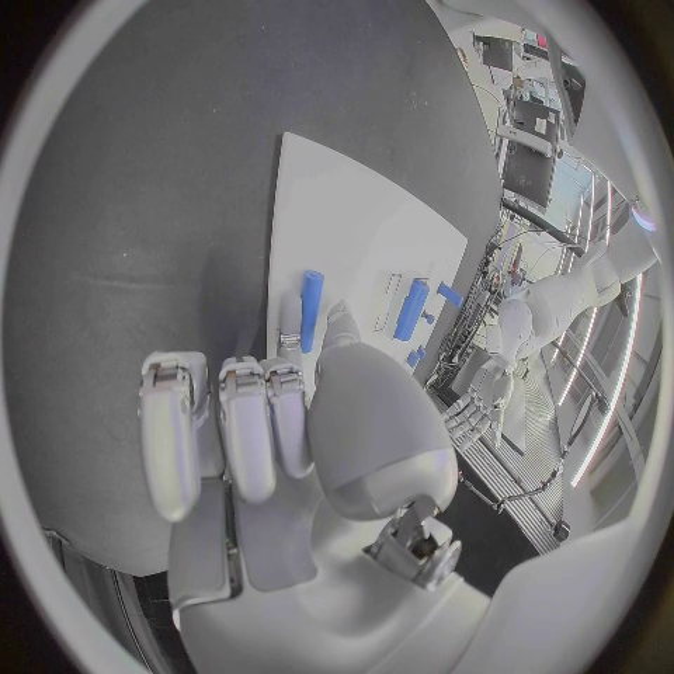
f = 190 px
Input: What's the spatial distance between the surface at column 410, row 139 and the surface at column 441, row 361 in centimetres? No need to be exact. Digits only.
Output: 71
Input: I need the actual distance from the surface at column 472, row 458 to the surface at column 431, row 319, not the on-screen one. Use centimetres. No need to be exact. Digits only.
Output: 100
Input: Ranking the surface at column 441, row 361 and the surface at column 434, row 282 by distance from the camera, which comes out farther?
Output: surface at column 441, row 361
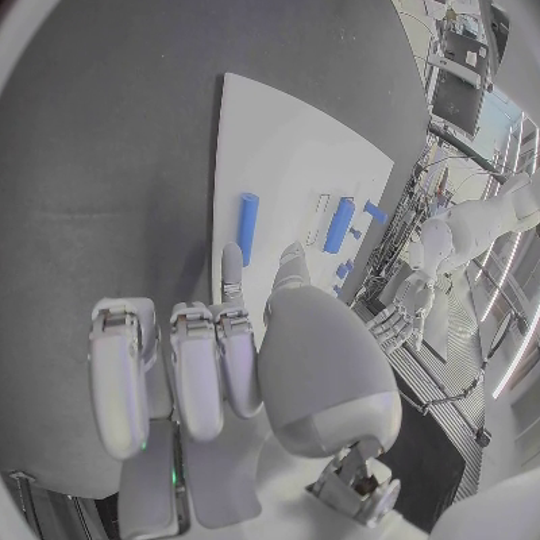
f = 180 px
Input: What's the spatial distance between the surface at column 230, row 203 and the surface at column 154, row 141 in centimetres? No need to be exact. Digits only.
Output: 7
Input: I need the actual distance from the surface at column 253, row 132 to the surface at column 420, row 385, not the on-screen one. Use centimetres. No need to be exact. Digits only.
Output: 124
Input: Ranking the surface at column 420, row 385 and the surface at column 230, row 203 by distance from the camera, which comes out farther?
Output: surface at column 420, row 385
